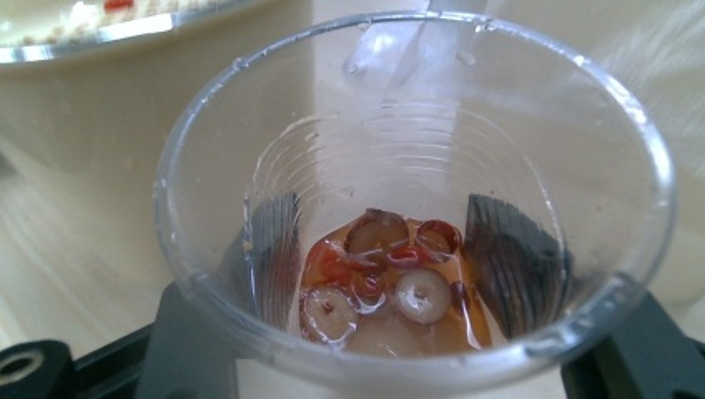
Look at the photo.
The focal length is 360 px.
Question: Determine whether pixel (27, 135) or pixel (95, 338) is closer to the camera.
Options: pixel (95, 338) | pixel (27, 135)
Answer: pixel (95, 338)

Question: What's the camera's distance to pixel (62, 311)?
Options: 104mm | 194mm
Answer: 194mm

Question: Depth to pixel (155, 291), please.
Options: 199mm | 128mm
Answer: 199mm

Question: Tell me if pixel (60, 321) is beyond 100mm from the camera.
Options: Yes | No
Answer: Yes

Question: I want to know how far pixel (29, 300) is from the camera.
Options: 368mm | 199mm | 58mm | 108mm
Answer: 199mm

